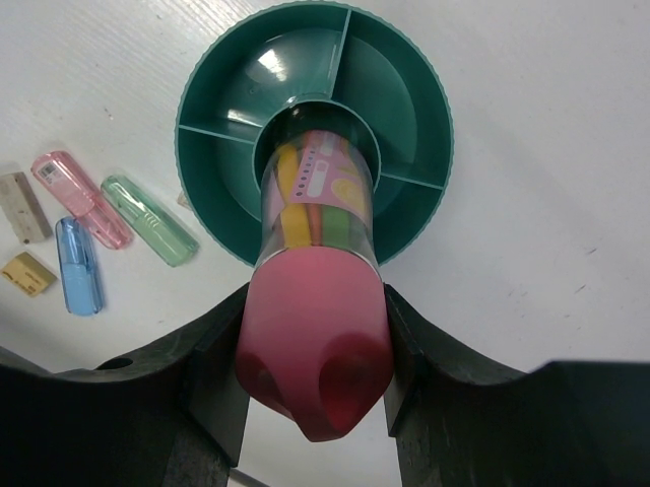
Give the horizontal offset in the image from the fingertips to the yellowish eraser at (23, 269). I need it in centimeters. Return JSON. Use signs: + is right.

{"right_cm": -24.2}

Estimate the distance between the camera and the yellowish eraser at (23, 269). I need it in centimeters. Return JSON.

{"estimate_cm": 31.4}

